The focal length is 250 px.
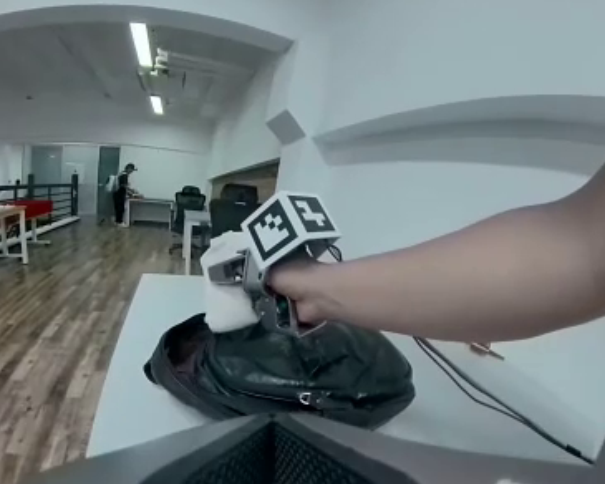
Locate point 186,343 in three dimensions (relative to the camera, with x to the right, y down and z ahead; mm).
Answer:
(-188, 161, 354)

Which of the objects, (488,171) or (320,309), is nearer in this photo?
(320,309)

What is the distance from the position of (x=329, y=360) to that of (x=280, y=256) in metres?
0.159

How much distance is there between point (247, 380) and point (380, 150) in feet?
4.179

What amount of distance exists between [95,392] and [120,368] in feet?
3.588

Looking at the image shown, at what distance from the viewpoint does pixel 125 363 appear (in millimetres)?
308

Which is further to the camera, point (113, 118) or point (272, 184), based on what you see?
point (113, 118)

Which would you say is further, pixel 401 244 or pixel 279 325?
pixel 401 244

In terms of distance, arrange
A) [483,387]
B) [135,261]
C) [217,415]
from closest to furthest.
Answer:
1. [217,415]
2. [483,387]
3. [135,261]

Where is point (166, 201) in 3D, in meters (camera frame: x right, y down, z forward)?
(-2.967, -0.999, 5.155)

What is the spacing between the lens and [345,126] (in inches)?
50.23

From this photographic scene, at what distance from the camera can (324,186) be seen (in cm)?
167.5

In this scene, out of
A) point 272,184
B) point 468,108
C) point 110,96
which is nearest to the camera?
point 468,108

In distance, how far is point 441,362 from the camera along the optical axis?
538 mm

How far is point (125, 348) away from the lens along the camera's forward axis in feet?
1.125

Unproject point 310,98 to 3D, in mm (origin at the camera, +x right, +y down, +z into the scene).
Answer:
(65, -906, 1541)

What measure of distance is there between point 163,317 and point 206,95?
18.607 ft

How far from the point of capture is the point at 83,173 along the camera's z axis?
426.9 cm

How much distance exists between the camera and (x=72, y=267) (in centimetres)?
228.9

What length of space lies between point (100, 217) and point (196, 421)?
616.5cm

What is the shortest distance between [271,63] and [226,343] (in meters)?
3.311

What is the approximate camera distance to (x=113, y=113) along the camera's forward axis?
4394 millimetres

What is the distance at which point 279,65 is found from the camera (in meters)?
1.726
